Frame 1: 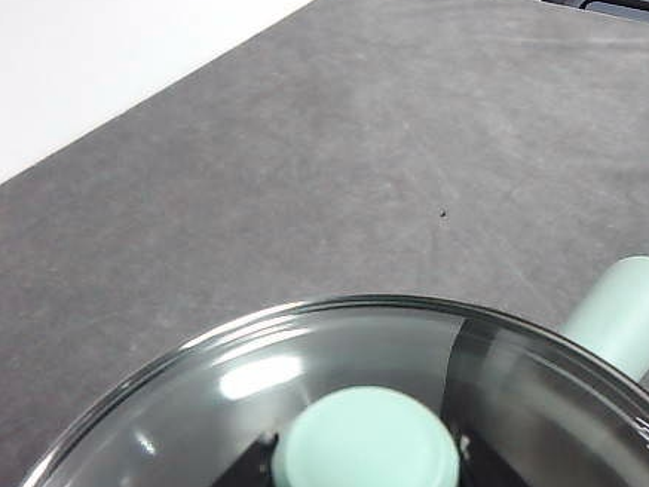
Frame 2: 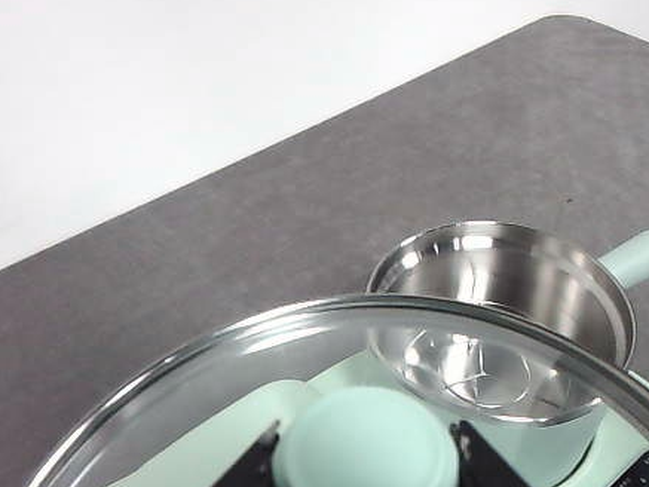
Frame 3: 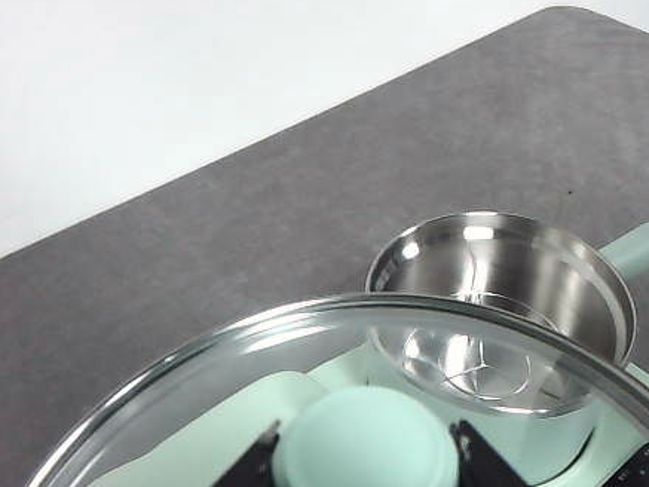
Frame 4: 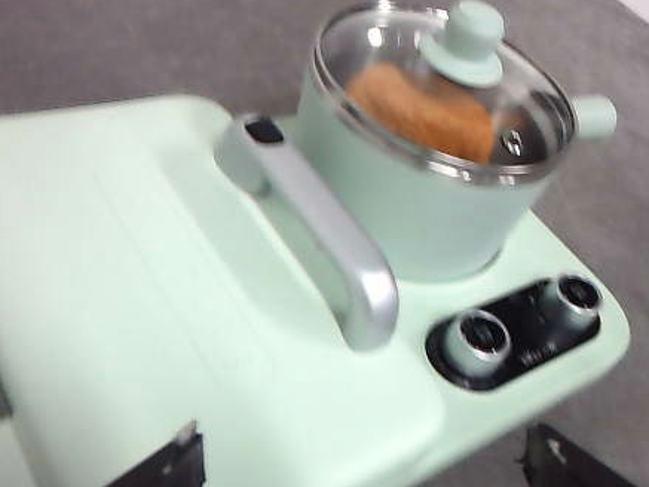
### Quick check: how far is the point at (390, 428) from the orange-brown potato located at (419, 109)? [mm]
181 mm

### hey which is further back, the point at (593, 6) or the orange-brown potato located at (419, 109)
the point at (593, 6)

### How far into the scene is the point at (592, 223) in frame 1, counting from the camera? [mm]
437 mm

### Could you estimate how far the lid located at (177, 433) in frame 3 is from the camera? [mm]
159 mm

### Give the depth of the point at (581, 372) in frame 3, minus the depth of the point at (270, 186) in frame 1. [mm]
-326 mm

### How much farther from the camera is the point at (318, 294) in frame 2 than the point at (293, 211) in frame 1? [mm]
138 mm

